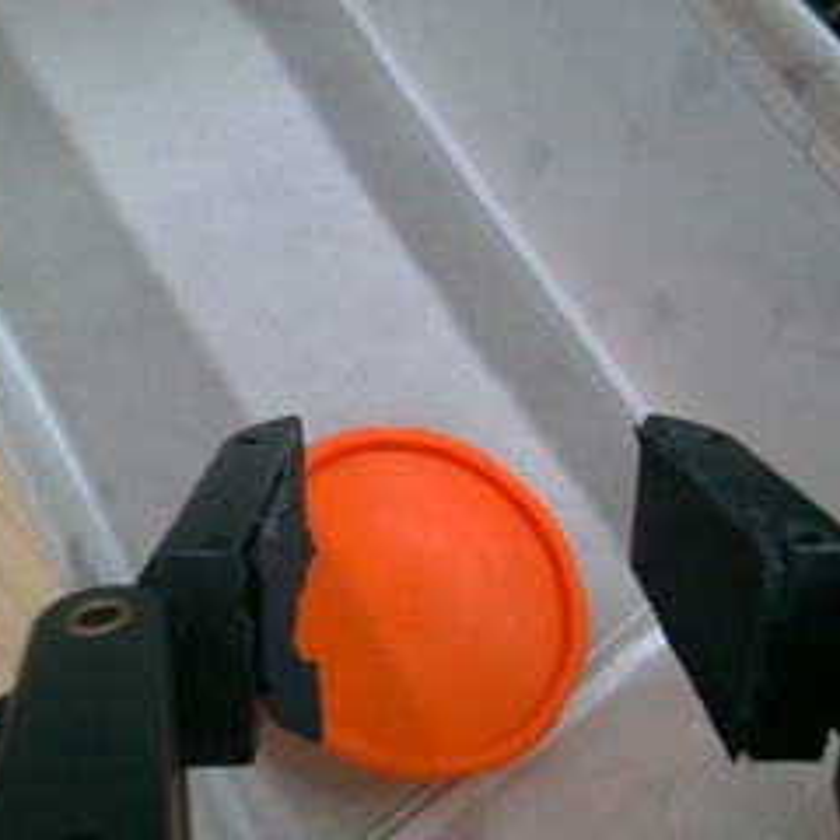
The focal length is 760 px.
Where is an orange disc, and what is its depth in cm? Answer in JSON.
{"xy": [442, 603], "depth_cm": 31.2}
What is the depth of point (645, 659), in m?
0.344
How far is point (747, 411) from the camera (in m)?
0.348
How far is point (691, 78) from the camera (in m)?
0.302
